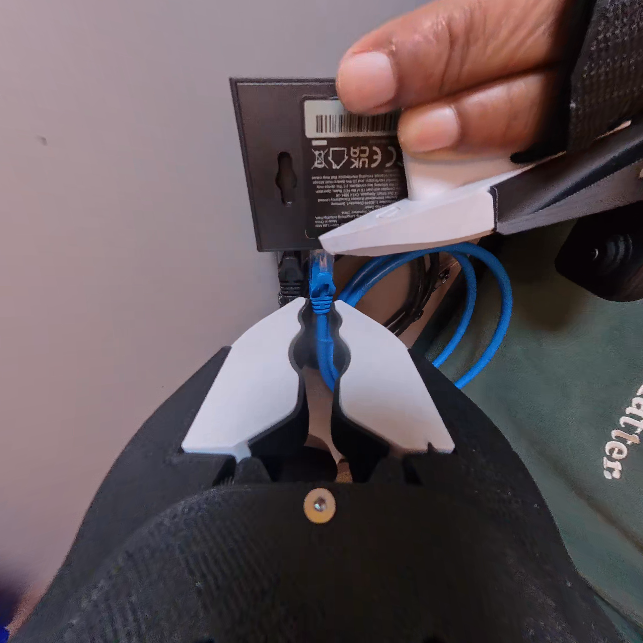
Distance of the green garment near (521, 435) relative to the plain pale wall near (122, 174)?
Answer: 0.293 m
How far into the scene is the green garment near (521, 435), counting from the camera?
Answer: 0.211 m
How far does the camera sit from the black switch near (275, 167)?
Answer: 0.089 m
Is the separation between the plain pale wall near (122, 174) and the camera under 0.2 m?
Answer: yes
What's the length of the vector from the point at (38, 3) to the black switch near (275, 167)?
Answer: 0.075 m
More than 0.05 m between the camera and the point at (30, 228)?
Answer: yes
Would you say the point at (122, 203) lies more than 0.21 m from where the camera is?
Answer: no
